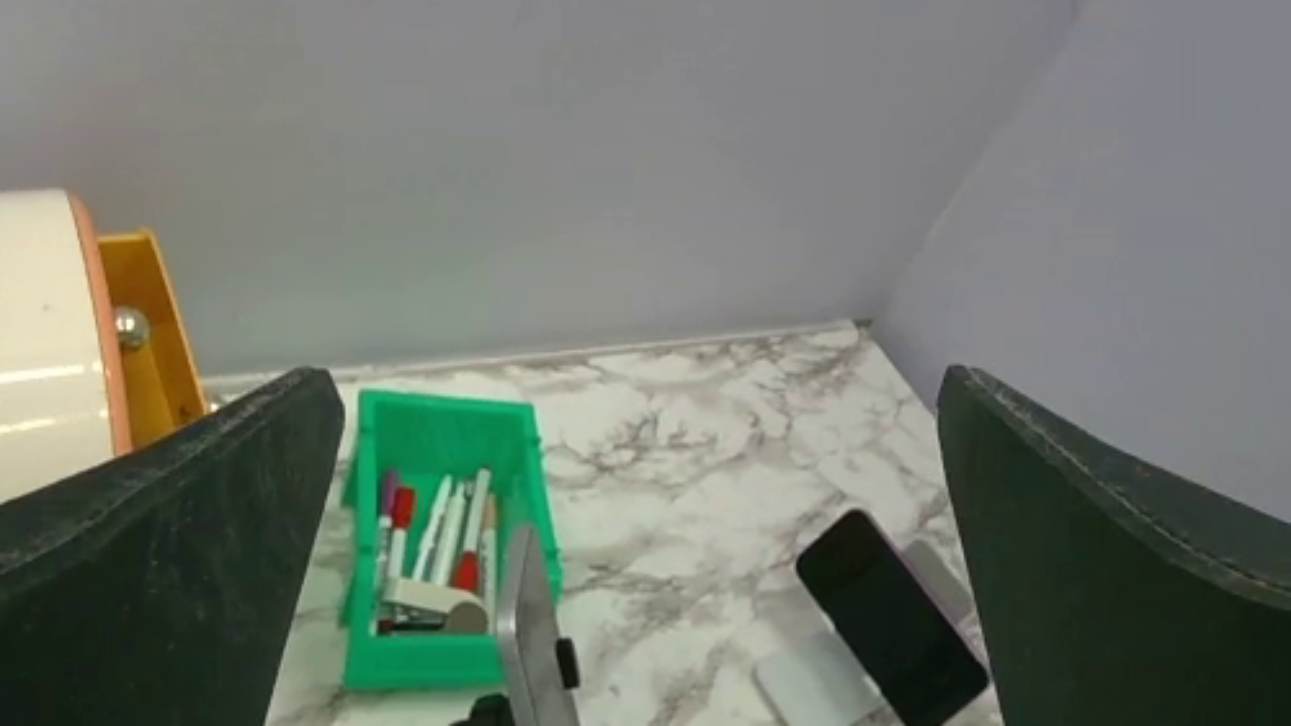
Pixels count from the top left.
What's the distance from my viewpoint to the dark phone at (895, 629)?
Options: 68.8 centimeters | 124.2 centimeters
68.8 centimeters
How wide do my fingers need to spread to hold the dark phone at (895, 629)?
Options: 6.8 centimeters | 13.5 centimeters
6.8 centimeters
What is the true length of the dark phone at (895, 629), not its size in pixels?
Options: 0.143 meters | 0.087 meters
0.143 meters
